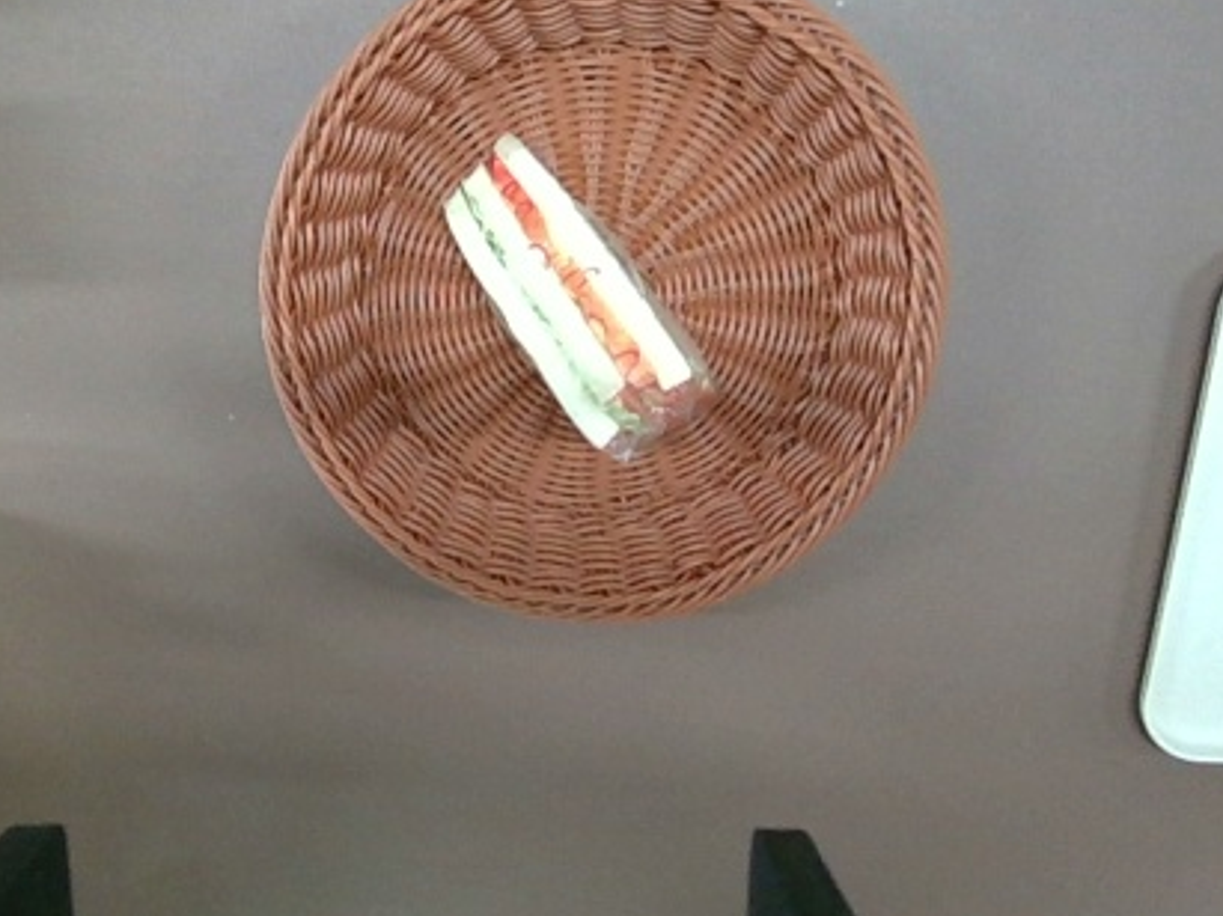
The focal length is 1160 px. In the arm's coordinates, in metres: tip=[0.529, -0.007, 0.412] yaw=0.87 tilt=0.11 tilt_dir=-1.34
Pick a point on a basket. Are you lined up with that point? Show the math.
Basket: pixel (685, 90)
Where the gripper would land: (530, 373)
Offset right in the picture ≈ 0.068 m
Offset up in the picture ≈ 0.127 m
Picture right, in the arm's axes = (cos(yaw), sin(yaw)) = (cos(0.87), sin(0.87)) = (0.645, 0.764)
Picture up, in the arm's axes = (-sin(yaw), cos(yaw)) = (-0.764, 0.645)
Move = offset right × picture right + offset up × picture up = 0.068 × (0.645, 0.764) + 0.127 × (-0.764, 0.645) = (-0.053, 0.134) m
Target = tip + move = (0.529, -0.007) + (-0.053, 0.134) = (0.476, 0.127) m
Distance to move = √((-0.053)² + 0.134²) = 0.144 m
Lined up (within 0.02 m)? 0.144 ≥ 0.02, so no
